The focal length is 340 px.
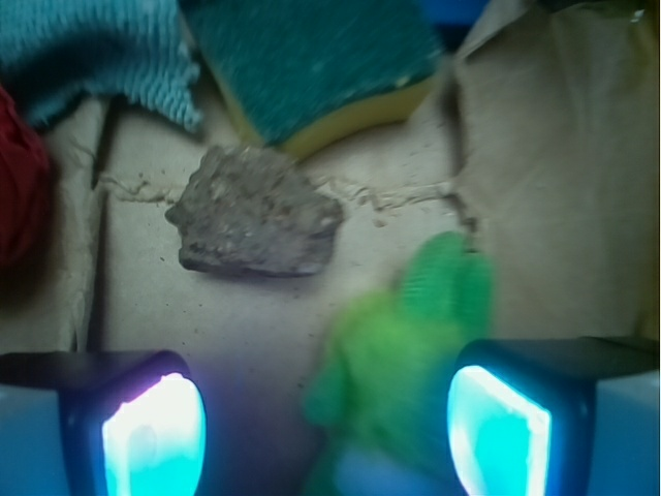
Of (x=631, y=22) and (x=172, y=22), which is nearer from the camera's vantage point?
(x=172, y=22)

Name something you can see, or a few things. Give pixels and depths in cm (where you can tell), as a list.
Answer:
- grey stone (255, 224): 7.6 cm
- green animal (403, 351)

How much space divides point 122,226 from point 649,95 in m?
0.176

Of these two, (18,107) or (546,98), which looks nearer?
(18,107)

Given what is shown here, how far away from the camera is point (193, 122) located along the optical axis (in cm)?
9.1

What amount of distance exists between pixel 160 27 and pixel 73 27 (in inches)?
0.75

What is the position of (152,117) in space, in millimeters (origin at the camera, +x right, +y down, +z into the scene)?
(-48, -40, 99)

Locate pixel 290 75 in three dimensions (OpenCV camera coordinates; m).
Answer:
(-0.006, -0.042, 0.080)

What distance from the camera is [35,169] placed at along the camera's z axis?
0.078 metres

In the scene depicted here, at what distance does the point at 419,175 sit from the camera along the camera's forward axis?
10.8cm

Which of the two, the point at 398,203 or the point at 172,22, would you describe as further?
the point at 398,203

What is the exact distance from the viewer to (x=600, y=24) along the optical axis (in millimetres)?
106

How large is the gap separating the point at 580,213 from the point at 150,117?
0.467 ft

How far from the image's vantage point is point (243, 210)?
77 millimetres

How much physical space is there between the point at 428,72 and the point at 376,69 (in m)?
0.014

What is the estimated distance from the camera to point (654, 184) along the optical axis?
0.104 metres

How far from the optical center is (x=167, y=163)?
9.9 cm

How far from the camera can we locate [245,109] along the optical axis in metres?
0.078
